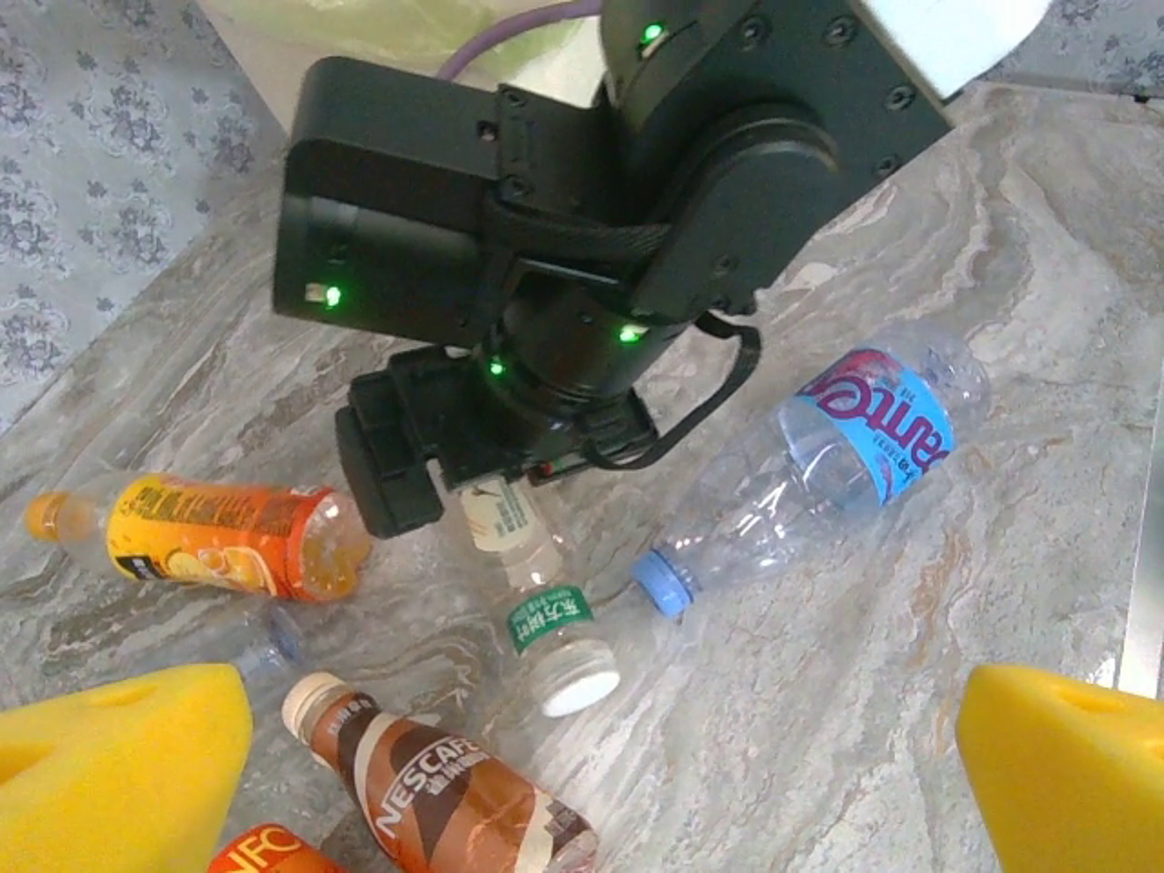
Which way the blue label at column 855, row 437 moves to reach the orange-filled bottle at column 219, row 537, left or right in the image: left.
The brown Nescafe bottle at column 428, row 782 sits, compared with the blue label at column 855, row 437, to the left in the photo.
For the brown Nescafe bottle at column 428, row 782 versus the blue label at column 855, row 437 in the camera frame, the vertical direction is down.
